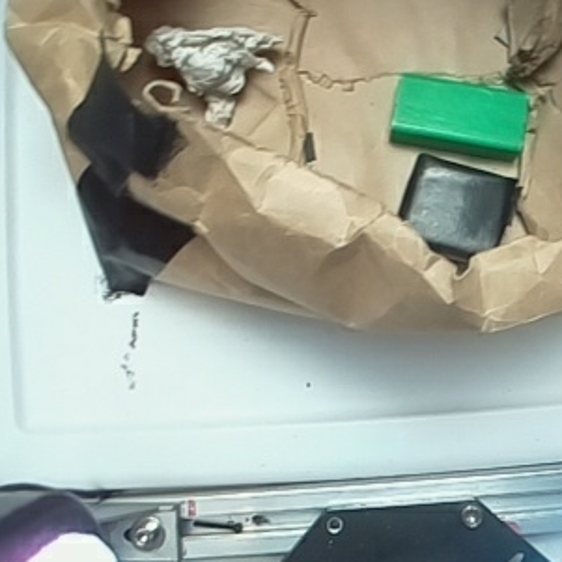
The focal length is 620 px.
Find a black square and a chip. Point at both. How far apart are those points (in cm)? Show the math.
Black square: at (458, 204), depth ~ 27.8 cm
Chip: at (462, 114), depth ~ 28.1 cm
Gap across the image ~ 4.2 cm
Depth gap = 28.1 - 27.8 = 0.3 cm
Straight-line distance = sqrt(gap across the image**2 + depth gap**2) = sqrt(4.2**2 + 0.3**2) = 4.2 cm
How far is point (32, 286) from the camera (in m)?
0.288
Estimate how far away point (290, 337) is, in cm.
28.4
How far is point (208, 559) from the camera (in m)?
0.276
